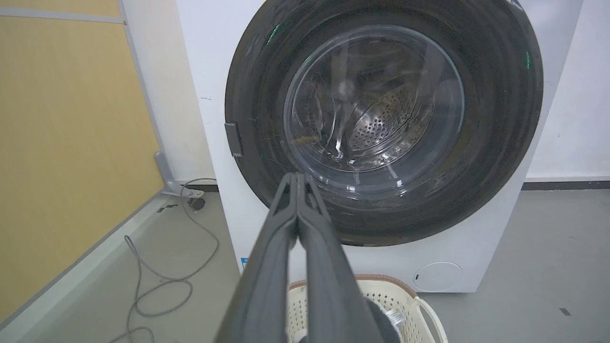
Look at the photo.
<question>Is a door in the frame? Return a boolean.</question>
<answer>true</answer>
